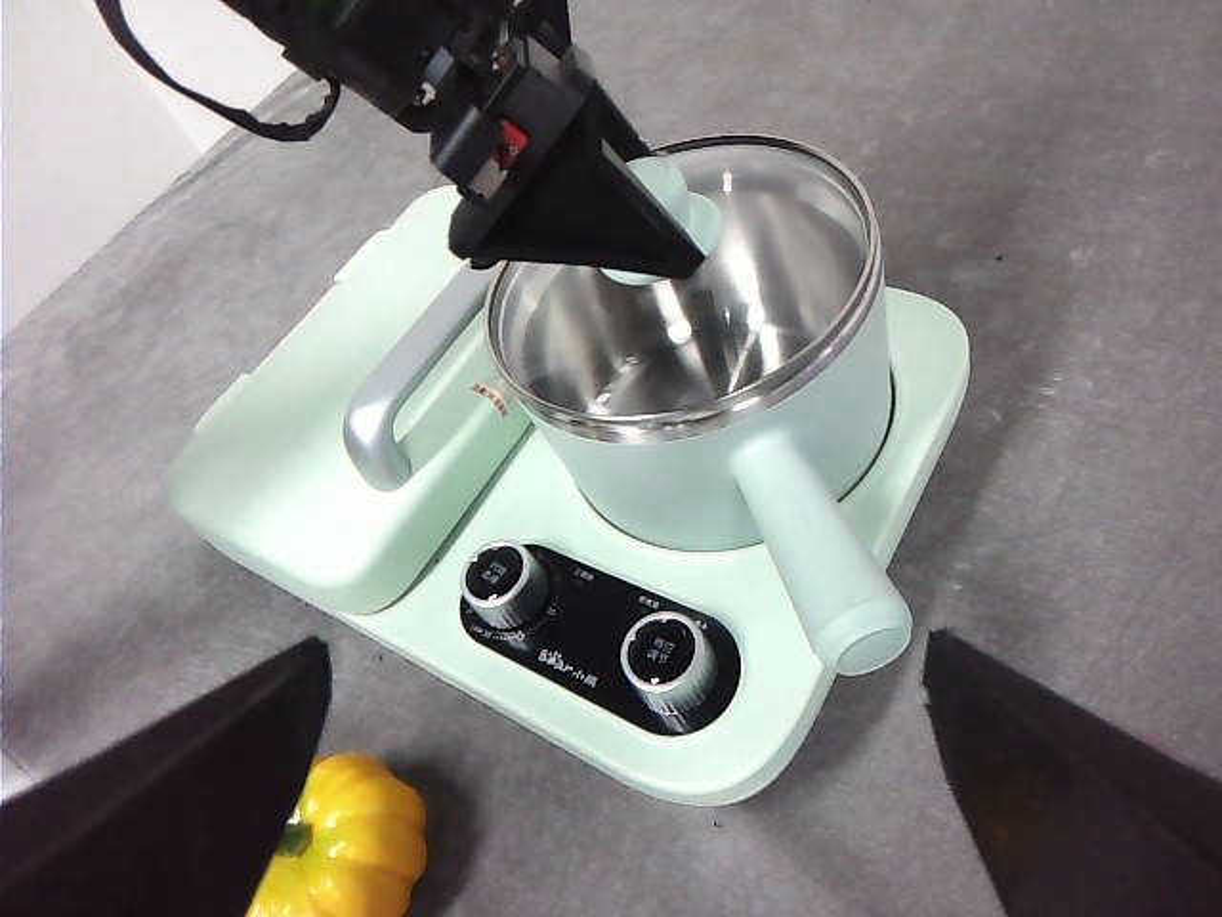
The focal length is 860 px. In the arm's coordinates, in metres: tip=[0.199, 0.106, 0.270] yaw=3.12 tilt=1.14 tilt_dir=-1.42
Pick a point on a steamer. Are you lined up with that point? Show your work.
Steamer: pixel (764, 461)
Going straight down, the gripper lands: below the image
Offset right in the image ≈ 0.007 m
Offset up in the image ≈ 0.138 m
Image right, in the arm's axes = (cos(yaw), sin(yaw)) = (cos(3.12), sin(3.12)) = (-1.000, 0.022)
Image up, in the arm's axes = (-sin(yaw), cos(yaw)) = (-0.022, -1.000)
Move = offset right × image right + offset up × image up = 0.007 × (-1.000, 0.022) + 0.138 × (-0.022, -1.000) = (-0.010, -0.138) m
Target = tip + move = (0.199, 0.106) + (-0.010, -0.138) = (0.189, -0.032) m
Length of the move = √((-0.010)² + (-0.138)²) = 0.138 m
Lined up (within 0.02 m)? 0.138 ≥ 0.02, so no
